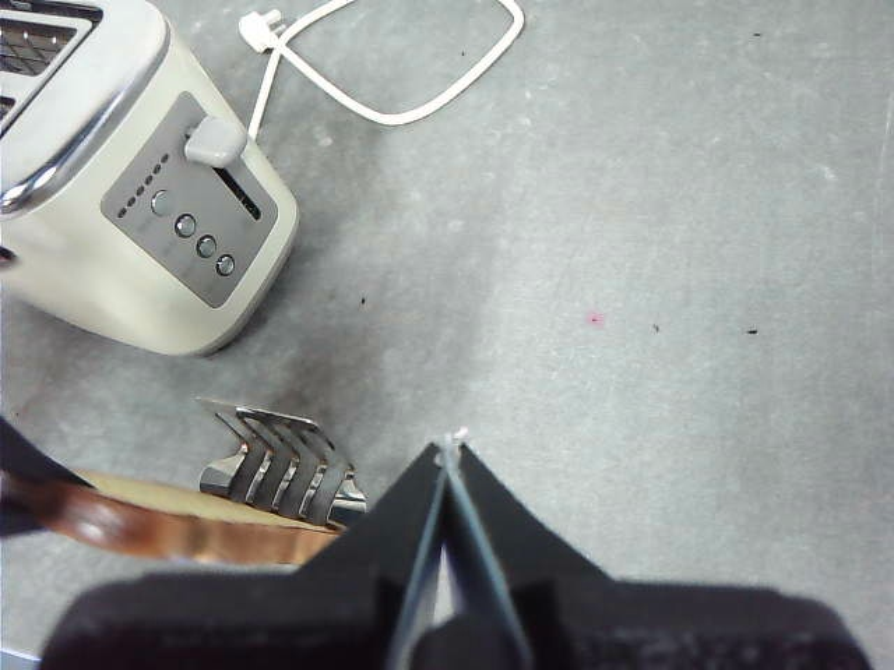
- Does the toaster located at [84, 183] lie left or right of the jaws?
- left
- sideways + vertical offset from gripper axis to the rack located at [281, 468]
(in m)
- 0.110 metres left / 0.149 metres down
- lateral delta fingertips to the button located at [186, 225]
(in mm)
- 154 millimetres left
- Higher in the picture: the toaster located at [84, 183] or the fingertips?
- the toaster located at [84, 183]
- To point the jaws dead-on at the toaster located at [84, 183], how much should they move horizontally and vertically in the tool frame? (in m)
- 0.177 metres left / 0.030 metres up
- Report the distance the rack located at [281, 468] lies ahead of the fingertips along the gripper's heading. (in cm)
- around 22.2 centimetres
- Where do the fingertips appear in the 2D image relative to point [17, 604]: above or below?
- above
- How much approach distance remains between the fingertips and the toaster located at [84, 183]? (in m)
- around 0.191 metres
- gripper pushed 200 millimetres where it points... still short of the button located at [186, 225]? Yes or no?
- yes
